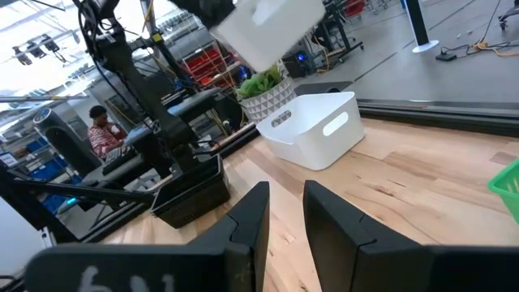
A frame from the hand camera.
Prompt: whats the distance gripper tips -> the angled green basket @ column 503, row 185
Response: 8.4 inches

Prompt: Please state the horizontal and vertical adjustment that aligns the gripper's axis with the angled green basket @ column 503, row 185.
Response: 7.3 inches right / 1.9 inches down

